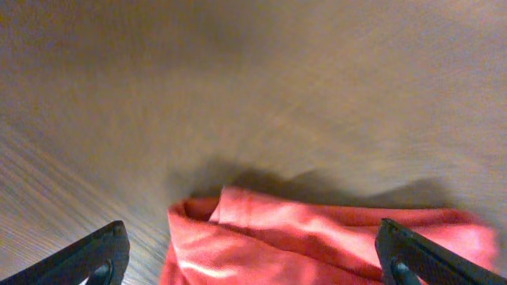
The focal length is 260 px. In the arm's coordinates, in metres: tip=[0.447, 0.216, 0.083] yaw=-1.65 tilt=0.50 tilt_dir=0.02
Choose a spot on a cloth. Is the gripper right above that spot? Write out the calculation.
Cloth: at (252, 237)
Where the gripper would land: (258, 198)
Gap right in the picture ≈ -0.004 m
Gap up in the picture ≈ -0.025 m
Picture right, in the arm's axes = (cos(yaw), sin(yaw)) = (cos(-1.65), sin(-1.65)) = (-0.079, -0.997)
Picture up, in the arm's axes = (-sin(yaw), cos(yaw)) = (0.997, -0.079)
Move = gap right × picture right + gap up × picture up = -0.004 × (-0.079, -0.997) + (-0.025) × (0.997, -0.079) = (-0.025, 0.006) m
Goal = tip + move = (0.447, 0.216) + (-0.025, 0.006) = (0.422, 0.222) m
Distance to move = √((-0.025)² + 0.006²) = 0.026 m
Lined up (within 0.02 m)? 0.026 ≥ 0.02, so no
